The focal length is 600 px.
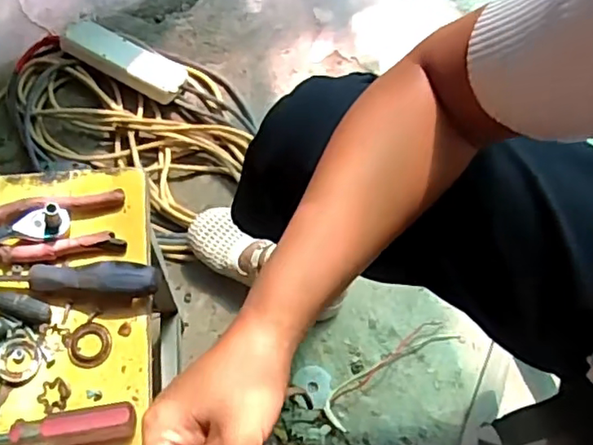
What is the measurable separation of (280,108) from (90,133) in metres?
0.59

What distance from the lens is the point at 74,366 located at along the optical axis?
428 millimetres

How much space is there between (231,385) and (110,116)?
757 mm

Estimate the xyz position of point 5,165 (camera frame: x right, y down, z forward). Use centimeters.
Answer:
(-49.2, -9.6, 96.3)

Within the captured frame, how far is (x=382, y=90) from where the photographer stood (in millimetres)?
404

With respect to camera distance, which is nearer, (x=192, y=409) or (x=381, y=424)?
(x=192, y=409)

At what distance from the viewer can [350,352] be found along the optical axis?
88.0 cm

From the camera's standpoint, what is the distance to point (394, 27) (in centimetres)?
110.7

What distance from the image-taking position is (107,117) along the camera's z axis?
0.97 m

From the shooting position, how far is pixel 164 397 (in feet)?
1.04

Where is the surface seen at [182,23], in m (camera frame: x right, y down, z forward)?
(-0.213, -0.372, 1.102)

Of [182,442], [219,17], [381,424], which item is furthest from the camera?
[219,17]

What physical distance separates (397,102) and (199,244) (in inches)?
21.06

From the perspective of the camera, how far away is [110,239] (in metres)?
0.46

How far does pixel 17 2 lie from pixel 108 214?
88.0cm

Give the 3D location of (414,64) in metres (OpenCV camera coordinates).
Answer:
(0.076, -0.103, 0.403)

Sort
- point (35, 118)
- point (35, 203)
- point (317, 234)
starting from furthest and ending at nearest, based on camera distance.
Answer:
1. point (35, 118)
2. point (35, 203)
3. point (317, 234)

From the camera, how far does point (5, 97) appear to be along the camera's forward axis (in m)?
1.02

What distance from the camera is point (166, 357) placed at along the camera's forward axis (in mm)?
774

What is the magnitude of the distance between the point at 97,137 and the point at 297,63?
0.38 metres

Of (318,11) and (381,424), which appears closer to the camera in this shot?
(381,424)

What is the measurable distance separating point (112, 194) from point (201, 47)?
2.229 feet

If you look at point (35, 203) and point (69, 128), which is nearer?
point (35, 203)
